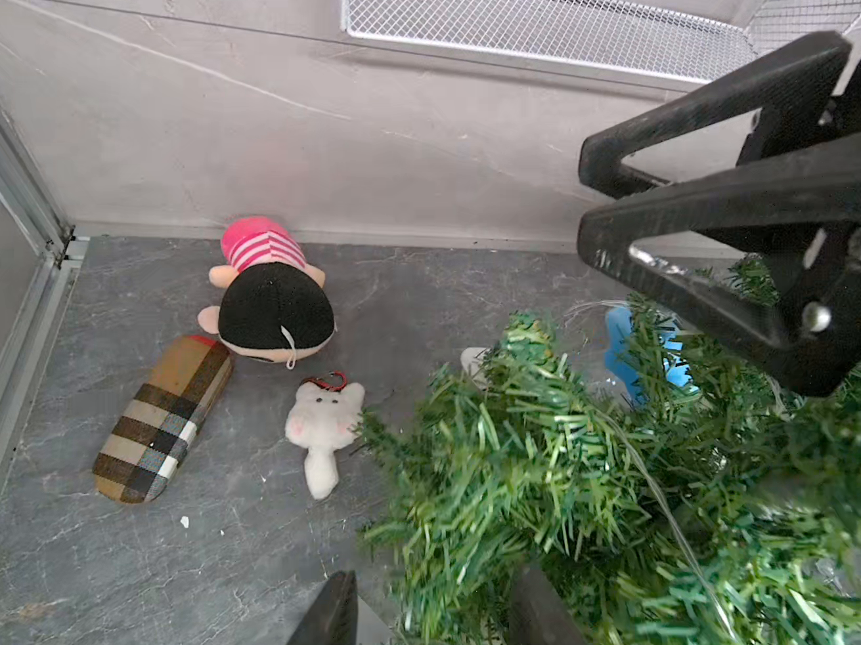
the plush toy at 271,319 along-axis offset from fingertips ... 33.4 centimeters.
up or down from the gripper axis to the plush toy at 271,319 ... Down.
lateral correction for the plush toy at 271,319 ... Left.
